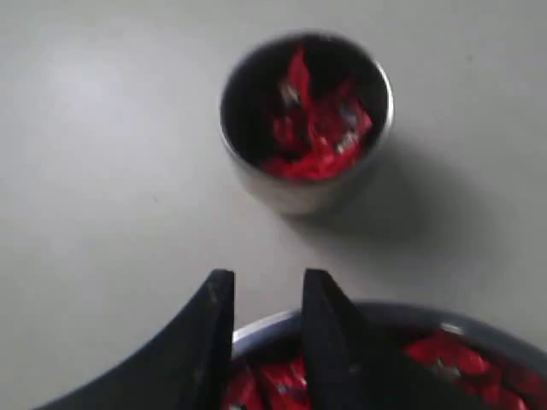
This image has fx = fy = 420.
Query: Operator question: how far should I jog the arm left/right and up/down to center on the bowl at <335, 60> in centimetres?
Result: Right 2.7 cm and up 6.1 cm
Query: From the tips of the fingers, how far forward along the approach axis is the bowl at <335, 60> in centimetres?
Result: 7.5 cm
